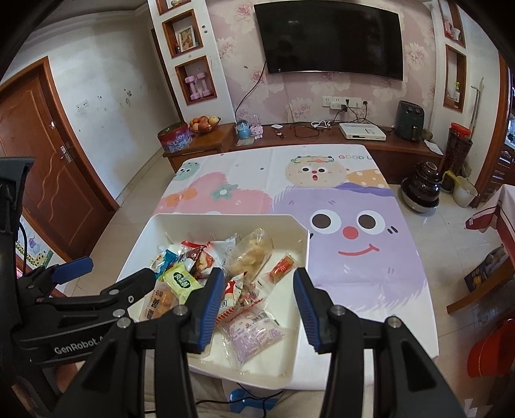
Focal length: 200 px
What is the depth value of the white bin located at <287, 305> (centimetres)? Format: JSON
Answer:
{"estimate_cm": 29.3}
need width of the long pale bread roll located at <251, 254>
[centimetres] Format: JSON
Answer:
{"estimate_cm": 5.6}
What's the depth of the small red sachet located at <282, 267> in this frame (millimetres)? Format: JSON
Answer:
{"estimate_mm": 323}
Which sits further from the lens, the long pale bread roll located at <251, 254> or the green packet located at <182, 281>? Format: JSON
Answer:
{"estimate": "long pale bread roll"}
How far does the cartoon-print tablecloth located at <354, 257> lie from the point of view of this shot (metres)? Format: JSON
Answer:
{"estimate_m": 0.326}
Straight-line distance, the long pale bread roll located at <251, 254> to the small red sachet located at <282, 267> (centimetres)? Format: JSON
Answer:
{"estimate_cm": 5.7}
